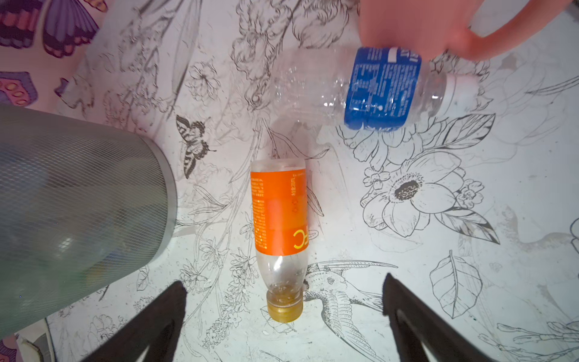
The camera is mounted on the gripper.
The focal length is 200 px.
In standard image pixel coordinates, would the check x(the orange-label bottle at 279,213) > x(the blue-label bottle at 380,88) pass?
no

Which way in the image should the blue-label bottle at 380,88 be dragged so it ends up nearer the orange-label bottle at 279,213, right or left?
left

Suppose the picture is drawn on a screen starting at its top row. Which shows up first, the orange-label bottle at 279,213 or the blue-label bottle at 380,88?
the blue-label bottle

